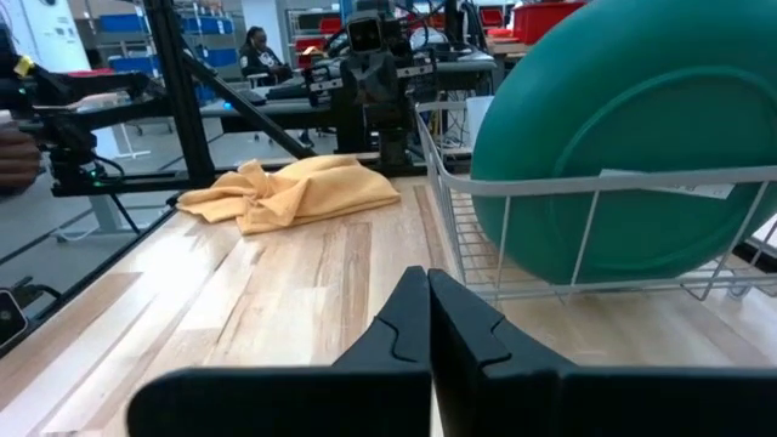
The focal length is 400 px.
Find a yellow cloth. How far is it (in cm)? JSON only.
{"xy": [322, 188], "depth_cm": 57.9}
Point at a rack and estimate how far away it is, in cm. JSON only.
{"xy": [481, 266], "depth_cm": 44.5}
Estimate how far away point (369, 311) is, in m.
0.380
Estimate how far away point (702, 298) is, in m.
0.341
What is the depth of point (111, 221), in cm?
202.4
